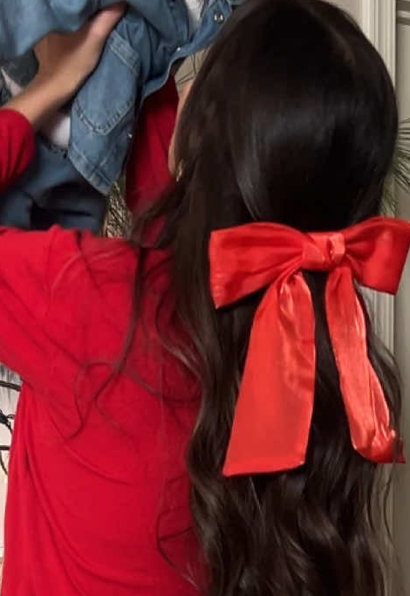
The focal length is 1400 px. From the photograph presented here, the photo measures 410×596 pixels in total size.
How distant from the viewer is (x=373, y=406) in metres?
1.03

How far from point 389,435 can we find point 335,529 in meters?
0.09

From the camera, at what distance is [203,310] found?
101 centimetres

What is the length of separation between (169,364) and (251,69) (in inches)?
8.7

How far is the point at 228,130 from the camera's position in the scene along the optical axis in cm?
102

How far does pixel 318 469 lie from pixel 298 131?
0.25 meters

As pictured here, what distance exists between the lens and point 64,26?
1.11 metres

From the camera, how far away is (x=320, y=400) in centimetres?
105

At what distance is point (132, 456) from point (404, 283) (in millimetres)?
1109

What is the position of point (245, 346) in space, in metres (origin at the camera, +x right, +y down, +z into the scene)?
(0.03, 0.04, 1.04)

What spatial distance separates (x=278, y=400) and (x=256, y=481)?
0.07m

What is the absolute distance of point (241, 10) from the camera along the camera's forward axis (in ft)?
3.50

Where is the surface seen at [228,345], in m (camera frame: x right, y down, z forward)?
(0.02, 0.04, 1.03)

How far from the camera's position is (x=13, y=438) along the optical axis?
3.68 feet

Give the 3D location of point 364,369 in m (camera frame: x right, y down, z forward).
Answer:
(0.12, 0.05, 1.03)

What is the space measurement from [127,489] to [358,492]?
186 millimetres

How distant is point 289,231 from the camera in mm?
1015

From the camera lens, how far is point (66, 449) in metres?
1.03
